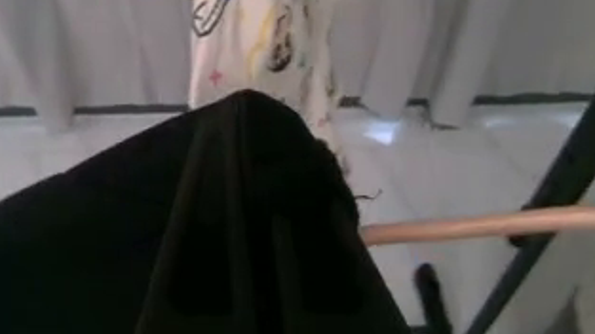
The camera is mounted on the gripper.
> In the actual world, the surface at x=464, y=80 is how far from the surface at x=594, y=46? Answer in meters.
The real-world distance between the surface at x=464, y=80 and the surface at x=594, y=46 is approximately 0.3 m.
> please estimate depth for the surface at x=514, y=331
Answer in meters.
The depth at the surface at x=514, y=331 is 1.2 m.
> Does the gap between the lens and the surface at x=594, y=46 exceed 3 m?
no
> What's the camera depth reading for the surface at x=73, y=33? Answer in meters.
From where the picture was taken, the surface at x=73, y=33 is about 1.3 m away.
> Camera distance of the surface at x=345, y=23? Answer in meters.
From the viewpoint of this photo, the surface at x=345, y=23 is 1.4 m away.
